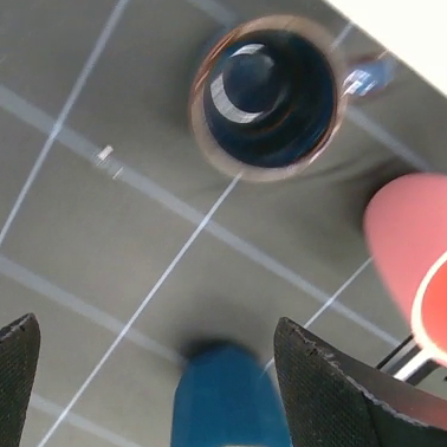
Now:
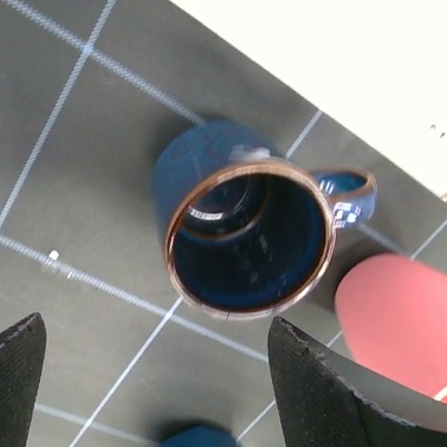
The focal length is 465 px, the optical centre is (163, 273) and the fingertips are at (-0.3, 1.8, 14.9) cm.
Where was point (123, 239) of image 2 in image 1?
[168, 139]
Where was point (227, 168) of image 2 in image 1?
[247, 24]
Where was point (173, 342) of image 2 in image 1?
[208, 251]
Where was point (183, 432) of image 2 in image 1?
[212, 351]
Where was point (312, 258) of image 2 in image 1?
[324, 127]
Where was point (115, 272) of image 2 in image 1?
[159, 171]
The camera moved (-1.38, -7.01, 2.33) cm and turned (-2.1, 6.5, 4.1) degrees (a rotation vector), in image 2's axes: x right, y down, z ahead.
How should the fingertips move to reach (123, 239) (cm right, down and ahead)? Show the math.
Match in image 1: (168, 139)
Lens distortion: small
Without the rotation = (168, 139) rotated by (2.1, -6.5, -4.1) degrees = (104, 121)
Disparity in y = 121 − 239 = -118 px
Pixels from centre = 121 − 273 = -152 px
Depth = (focal length × move down − pixels from centre × move ahead) / disparity = (465 × (-7.01) − (-152) × 2.33) / (-118) = (-3259.65 − (-354.16)) / (-118) = -2905.49 / (-118) = 24.6 cm
Right of the camera = (x − centre x) × depth / focal length = (123 − 163) × 24.6 / 465 = -2.1 cm
Down from the camera = (y − centre y) × depth / focal length = (239 − 273) × 24.6 / 465 = -1.8 cm
Offset = (right, down, depth) − fingertips = (-2.1, -1.8, 24.6) − (-0.3, 1.8, 14.9) = (-1.8, -3.6, 9.7) cm
Would the fingertips close on that exact spot? no
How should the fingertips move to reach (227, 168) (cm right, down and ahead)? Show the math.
Match in image 1: (247, 24)
Lens distortion: small
Without the rotation = (247, 24) rotated by (2.1, -6.5, -4.1) degrees = (176, 1)
Disparity in y = 1 − 168 = -167 px
Pixels from centre = 1 − 273 = -272 px
Depth = (focal length × move down − pixels from centre × move ahead) / disparity = (465 × (-7.01) − (-272) × 2.33) / (-167) = (-3259.65 − (-633.76)) / (-167) = -2625.89 / (-167) = 15.7 cm
Right of the camera = (x − centre x) × depth / focal length = (227 − 163) × 15.7 / 465 = 2.2 cm
Down from the camera = (y − centre y) × depth / focal length = (168 − 273) × 15.7 / 465 = -3.5 cm
Offset = (right, down, depth) − fingertips = (2.2, -3.5, 15.7) − (-0.3, 1.8, 14.9) = (2.5, -5.3, 0.8) cm
Would the fingertips close on that exact spot? no
